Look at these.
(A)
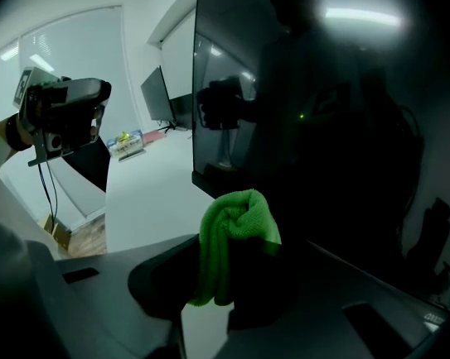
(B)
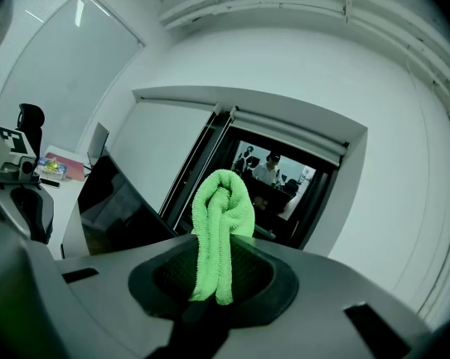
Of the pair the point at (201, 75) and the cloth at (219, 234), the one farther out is the point at (201, 75).
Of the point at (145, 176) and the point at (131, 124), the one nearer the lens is the point at (145, 176).
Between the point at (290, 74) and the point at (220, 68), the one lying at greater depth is the point at (220, 68).
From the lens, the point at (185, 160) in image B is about 81.1 centimetres away.
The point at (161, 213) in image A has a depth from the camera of 26.7 centimetres.
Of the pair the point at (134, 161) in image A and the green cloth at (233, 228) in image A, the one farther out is the point at (134, 161) in image A.
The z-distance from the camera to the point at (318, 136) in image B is 58.6 centimetres.
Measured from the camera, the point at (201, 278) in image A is 9.0 centimetres away.
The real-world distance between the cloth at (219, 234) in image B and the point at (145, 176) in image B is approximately 103.7 centimetres.
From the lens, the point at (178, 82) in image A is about 99.7 centimetres away.
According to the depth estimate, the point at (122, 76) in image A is 83.1 centimetres from the camera.
